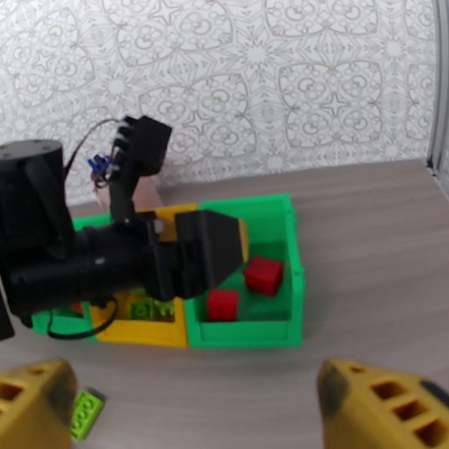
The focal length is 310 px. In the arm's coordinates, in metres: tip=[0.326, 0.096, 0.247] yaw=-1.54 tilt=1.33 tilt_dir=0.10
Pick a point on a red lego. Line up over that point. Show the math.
Red lego: at (264, 273)
Where the gripper would land: (268, 445)
Error right in the picture ≈ 0.020 m
Error up in the picture ≈ 0.193 m
Picture right, in the arm's axes = (cos(yaw), sin(yaw)) = (cos(-1.54), sin(-1.54)) = (0.031, -1.000)
Picture up, in the arm's axes = (-sin(yaw), cos(yaw)) = (1.000, 0.031)
Move = error right × picture right + error up × picture up = 0.020 × (0.031, -1.000) + 0.193 × (1.000, 0.031) = (0.194, -0.014) m
Target = tip + move = (0.326, 0.096) + (0.194, -0.014) = (0.520, 0.082) m
Length of the move = √(0.194² + (-0.014)²) = 0.195 m
Lined up before the move (within 0.02 m)? 0.195 ≥ 0.02, so no
